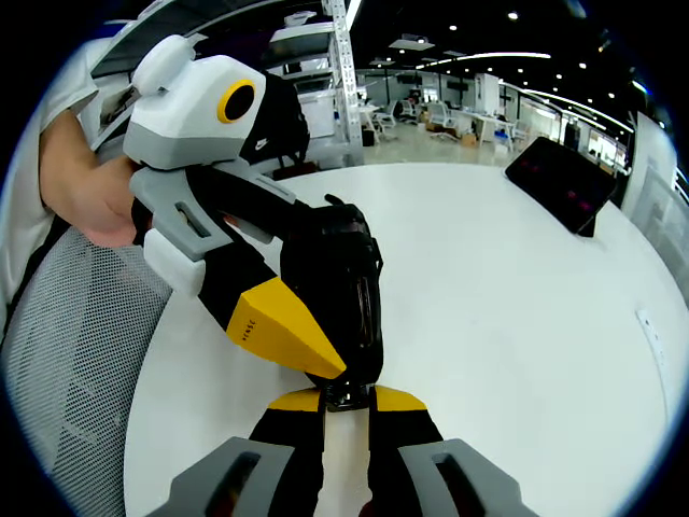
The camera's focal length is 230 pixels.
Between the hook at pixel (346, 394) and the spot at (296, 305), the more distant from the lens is the hook at pixel (346, 394).
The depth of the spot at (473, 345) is 14 centimetres.
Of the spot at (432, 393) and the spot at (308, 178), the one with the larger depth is the spot at (308, 178).
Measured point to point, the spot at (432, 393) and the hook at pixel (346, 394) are 6 centimetres apart.
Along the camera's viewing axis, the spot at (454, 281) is 19 centimetres out.
